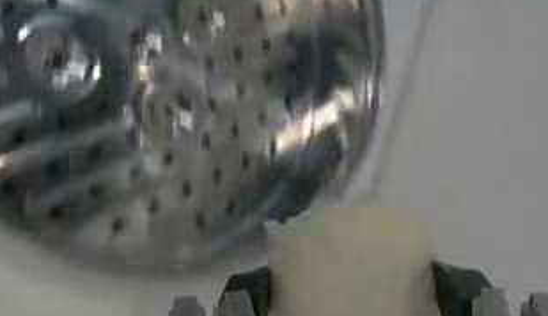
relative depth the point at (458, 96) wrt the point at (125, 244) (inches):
10.8
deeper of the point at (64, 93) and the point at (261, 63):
point at (261, 63)
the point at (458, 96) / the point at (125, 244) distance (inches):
16.5
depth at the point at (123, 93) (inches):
14.6
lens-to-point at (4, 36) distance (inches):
13.4
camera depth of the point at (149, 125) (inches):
14.8
